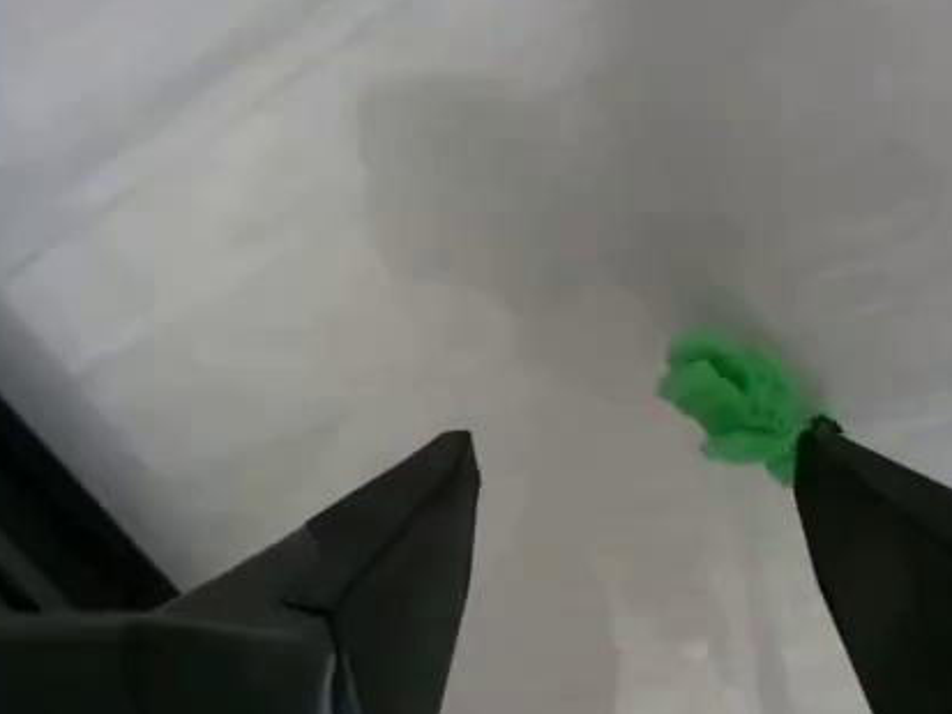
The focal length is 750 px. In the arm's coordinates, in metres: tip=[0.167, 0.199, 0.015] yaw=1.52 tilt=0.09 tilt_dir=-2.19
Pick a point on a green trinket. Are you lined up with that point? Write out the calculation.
Green trinket: pixel (768, 436)
Spot straight below the gripper: (635, 424)
Offset right in the image ≈ 0.022 m
Offset up in the image ≈ -0.001 m
Image right, in the arm's axes = (cos(yaw), sin(yaw)) = (cos(1.52), sin(1.52)) = (0.051, 0.999)
Image up, in the arm's axes = (-sin(yaw), cos(yaw)) = (-0.999, 0.051)
Move = offset right × image right + offset up × image up = 0.022 × (0.051, 0.999) + (-0.001) × (-0.999, 0.051) = (0.002, 0.022) m
Target = tip + move = (0.167, 0.199) + (0.002, 0.022) = (0.169, 0.221) m
Length of the move = √(0.002² + 0.022²) = 0.022 m
Lined up (within 0.02 m)? 0.022 ≥ 0.02, so no
